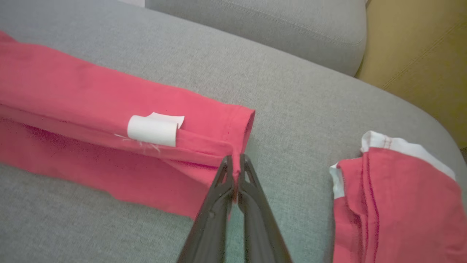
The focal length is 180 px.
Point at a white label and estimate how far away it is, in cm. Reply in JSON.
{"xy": [153, 129], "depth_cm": 10.1}
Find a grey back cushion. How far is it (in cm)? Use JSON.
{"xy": [273, 26], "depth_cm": 38.6}
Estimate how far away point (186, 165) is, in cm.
11.4
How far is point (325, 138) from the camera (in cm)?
20.4
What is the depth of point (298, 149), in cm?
19.0
